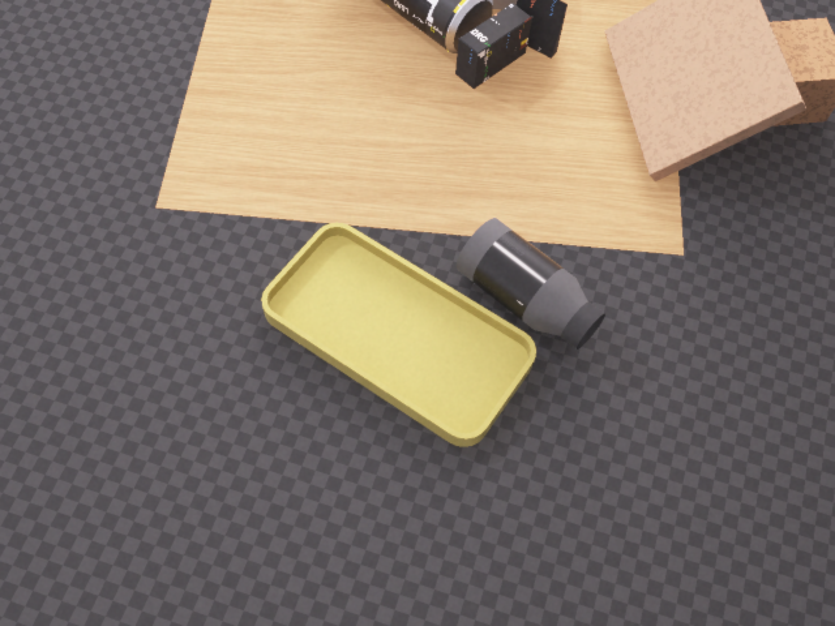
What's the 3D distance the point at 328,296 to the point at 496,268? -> 11.7 centimeters
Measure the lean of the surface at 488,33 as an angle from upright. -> 90 deg
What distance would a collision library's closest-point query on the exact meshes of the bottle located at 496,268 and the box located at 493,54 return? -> 14.3 centimeters
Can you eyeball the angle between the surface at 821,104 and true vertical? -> 0 deg
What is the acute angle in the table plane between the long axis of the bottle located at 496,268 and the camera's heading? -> 51 deg
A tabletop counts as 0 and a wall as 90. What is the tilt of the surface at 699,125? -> 38 deg
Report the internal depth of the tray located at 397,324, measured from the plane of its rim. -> 1.1 centimeters
